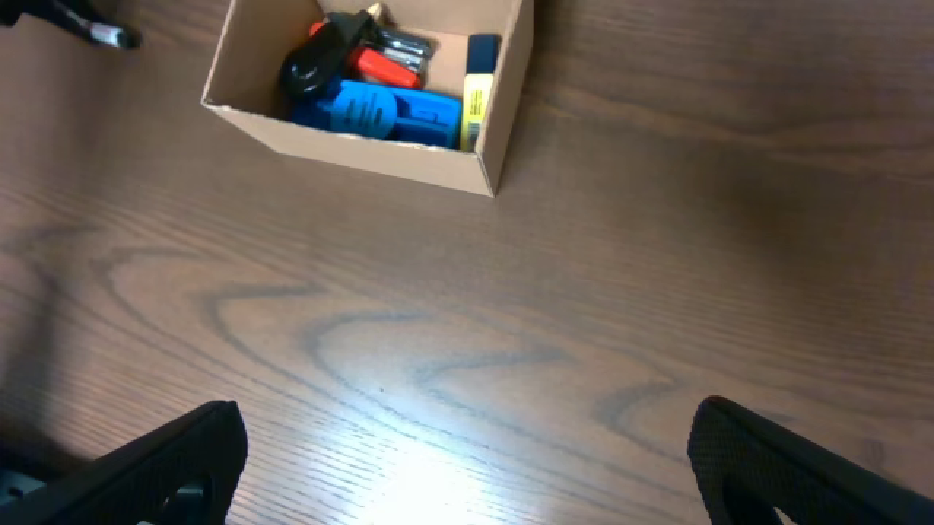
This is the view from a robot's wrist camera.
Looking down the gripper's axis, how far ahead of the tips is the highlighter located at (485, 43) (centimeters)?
33.9 cm
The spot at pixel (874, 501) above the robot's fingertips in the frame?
No
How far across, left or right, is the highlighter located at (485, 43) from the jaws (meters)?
Right: 0.015 m
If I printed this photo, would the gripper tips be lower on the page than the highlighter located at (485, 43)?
Yes
